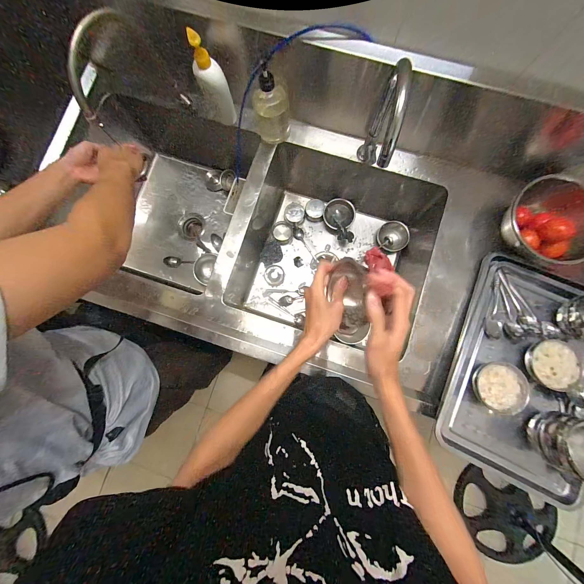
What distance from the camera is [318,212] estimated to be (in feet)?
3.13

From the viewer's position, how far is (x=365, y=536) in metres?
0.29

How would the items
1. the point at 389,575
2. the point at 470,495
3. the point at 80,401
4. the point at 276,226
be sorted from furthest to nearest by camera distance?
the point at 470,495 > the point at 276,226 > the point at 80,401 > the point at 389,575

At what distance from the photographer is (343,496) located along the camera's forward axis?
34.5 centimetres

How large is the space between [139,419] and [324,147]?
831 mm

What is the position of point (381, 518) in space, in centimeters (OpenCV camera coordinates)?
(11.1, 28.1, 31.3)

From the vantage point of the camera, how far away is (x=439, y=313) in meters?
0.66

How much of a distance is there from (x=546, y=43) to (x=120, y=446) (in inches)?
52.72

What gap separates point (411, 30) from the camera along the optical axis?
31.67 inches

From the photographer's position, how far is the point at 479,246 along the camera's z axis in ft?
2.40

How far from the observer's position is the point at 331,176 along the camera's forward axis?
100.1 centimetres

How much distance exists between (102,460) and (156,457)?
46.6 cm

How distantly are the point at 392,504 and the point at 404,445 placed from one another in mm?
73

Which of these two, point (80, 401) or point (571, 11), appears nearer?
point (80, 401)

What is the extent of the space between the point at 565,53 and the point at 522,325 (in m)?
0.66

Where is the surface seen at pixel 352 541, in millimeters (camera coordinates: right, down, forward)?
(68, 278, 281)

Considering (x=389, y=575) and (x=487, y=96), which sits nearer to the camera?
(x=389, y=575)

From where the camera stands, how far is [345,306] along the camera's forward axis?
42.6 cm

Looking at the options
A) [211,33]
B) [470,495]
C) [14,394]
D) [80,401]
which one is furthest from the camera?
[470,495]

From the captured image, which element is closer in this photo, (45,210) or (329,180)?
(45,210)

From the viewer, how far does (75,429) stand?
0.40 metres

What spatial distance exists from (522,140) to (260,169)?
29.10 inches

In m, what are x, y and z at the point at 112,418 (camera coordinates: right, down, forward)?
(-0.337, 0.238, 0.475)
